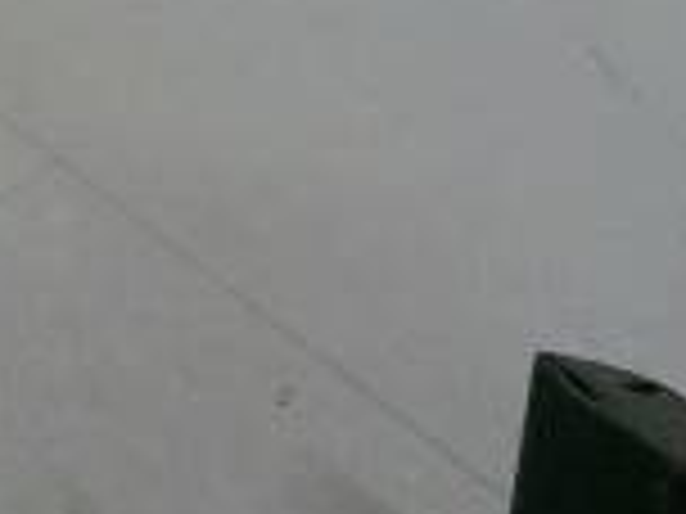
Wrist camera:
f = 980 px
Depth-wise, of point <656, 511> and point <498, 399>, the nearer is point <656, 511>.
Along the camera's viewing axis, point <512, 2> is 20 cm out.
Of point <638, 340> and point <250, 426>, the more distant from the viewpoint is point <638, 340>.
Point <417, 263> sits 15 cm from the camera.
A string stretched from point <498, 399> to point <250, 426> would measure 3 cm.
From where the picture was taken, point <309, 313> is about 14 cm away.
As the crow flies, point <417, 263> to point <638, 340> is 3 cm.
